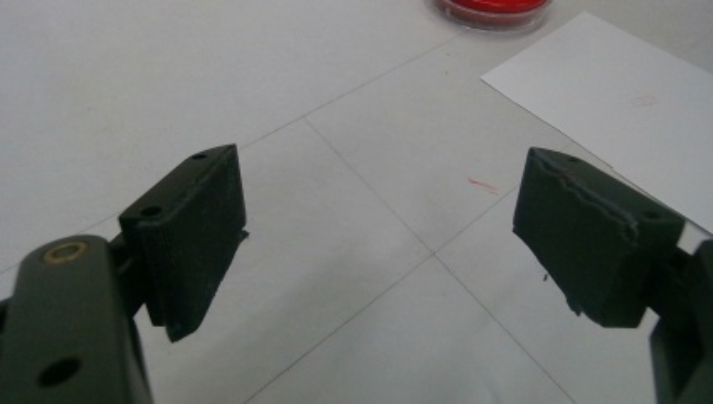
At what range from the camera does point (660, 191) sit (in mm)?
160

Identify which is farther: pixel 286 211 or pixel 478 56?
pixel 478 56

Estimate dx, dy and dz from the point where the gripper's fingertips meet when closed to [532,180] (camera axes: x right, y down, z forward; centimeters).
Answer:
(3.6, 0.0, -2.4)

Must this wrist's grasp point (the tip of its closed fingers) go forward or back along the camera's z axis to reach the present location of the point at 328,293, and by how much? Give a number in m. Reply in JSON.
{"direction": "forward", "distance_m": 0.025}

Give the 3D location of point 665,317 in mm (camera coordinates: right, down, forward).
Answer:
(51, 19, 59)

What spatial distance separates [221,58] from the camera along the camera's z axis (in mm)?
201

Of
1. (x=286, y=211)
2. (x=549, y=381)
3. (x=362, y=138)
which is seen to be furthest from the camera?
(x=362, y=138)

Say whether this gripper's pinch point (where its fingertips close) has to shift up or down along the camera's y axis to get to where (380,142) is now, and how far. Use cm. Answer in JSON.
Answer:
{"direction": "up", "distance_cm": 2.3}

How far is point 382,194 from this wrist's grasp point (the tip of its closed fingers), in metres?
0.049

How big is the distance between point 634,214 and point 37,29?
292 mm

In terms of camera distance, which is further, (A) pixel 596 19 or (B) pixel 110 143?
(A) pixel 596 19

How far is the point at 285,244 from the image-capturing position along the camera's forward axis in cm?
14.2

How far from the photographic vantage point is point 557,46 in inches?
8.44

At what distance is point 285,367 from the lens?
11.9 cm

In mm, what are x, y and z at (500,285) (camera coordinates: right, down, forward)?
(53, 31, 136)

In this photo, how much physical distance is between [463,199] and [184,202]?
114 mm

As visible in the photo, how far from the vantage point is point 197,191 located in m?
0.081

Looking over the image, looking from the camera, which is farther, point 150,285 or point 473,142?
point 473,142

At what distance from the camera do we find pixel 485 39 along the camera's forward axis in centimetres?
21.6

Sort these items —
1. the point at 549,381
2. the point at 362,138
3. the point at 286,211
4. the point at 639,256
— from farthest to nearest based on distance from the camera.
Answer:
the point at 362,138 → the point at 286,211 → the point at 549,381 → the point at 639,256

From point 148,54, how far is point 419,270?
0.611ft

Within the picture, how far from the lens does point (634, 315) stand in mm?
66

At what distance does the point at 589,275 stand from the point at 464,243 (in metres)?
0.076

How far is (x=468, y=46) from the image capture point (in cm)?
21.2

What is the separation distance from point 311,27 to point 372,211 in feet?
0.430

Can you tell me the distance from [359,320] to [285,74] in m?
0.134

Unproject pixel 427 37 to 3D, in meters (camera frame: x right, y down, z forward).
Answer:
(0.042, -0.097, 0.215)
